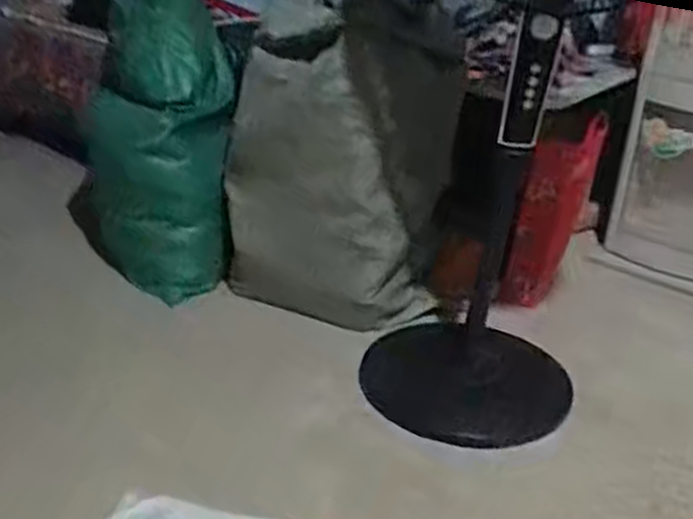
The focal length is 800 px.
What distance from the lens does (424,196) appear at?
1.714 meters

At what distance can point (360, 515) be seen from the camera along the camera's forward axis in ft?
4.034

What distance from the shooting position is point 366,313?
163.1 cm

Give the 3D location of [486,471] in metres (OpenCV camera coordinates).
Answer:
(0.228, 0.346, 1.304)

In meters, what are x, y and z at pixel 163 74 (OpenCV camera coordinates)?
(-0.391, -0.395, 1.690)

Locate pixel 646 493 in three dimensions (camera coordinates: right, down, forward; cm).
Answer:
(47.6, 37.2, 127.7)

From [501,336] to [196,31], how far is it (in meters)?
0.942

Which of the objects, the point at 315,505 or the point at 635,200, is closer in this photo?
the point at 315,505

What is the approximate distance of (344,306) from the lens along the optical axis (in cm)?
166.6

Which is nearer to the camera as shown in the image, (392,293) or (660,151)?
(392,293)

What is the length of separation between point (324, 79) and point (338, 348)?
0.505 m

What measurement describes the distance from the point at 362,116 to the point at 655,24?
82.3cm

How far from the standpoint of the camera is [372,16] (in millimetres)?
1390

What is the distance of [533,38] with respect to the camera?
1.197 m

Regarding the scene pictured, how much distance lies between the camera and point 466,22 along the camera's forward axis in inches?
74.85

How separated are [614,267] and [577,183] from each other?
43.3cm

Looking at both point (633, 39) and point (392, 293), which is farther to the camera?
point (633, 39)

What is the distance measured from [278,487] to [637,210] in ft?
4.278

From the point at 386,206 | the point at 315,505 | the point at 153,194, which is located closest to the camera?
the point at 315,505

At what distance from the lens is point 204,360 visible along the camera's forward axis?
125.9 centimetres

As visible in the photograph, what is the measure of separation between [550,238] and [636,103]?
0.420 meters

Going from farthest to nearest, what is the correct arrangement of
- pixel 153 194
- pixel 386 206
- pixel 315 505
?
1. pixel 153 194
2. pixel 386 206
3. pixel 315 505

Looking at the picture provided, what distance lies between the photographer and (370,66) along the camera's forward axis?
1.429 metres
